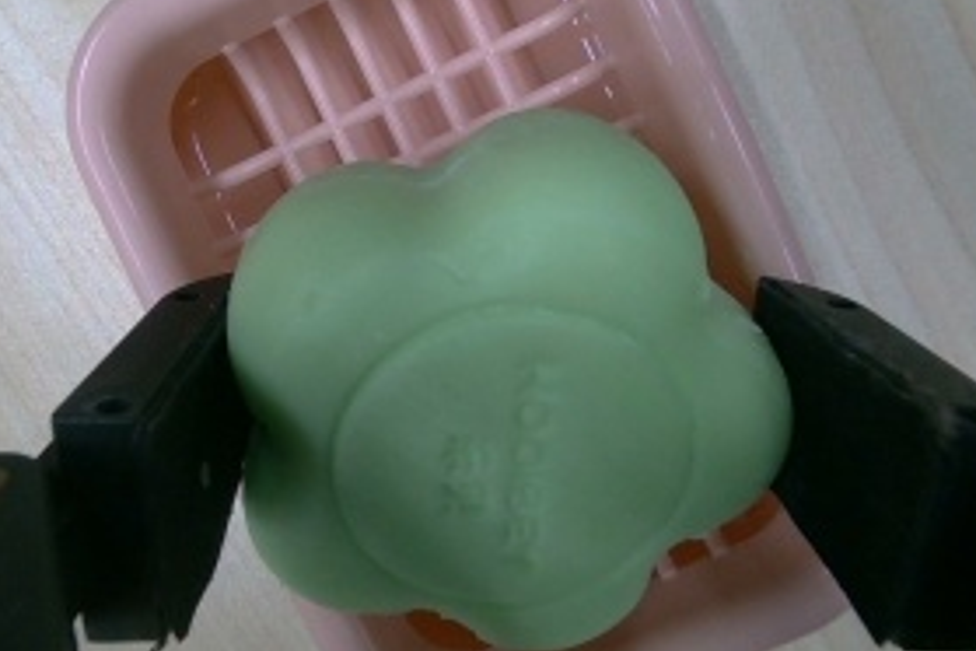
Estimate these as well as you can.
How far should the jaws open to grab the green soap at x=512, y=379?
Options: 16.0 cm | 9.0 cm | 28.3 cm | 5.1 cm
5.1 cm
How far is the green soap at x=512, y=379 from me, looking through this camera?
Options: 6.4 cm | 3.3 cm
6.4 cm
